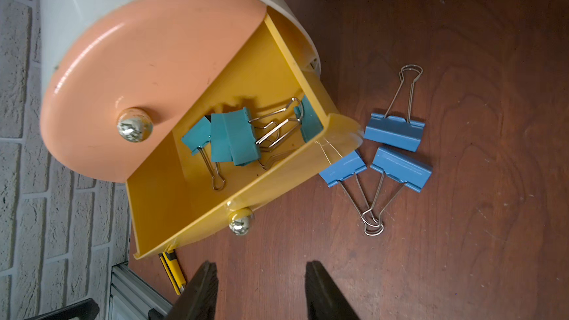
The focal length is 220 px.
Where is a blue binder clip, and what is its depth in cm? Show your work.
Position in the image: (396, 131)
Edges: (390, 145), (412, 64)
Size in the image = √((412 − 390)² + (145 − 64)²) = 84 px
True size ≈ 8.6 cm
Distance from the camera = focal length × true size ÷ size in the image = 220 × 8.6 ÷ 84 = 22.5 cm
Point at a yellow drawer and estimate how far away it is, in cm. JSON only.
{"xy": [172, 185], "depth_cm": 27.7}
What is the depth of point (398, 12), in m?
0.249
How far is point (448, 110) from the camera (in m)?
0.221
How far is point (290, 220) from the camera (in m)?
0.315
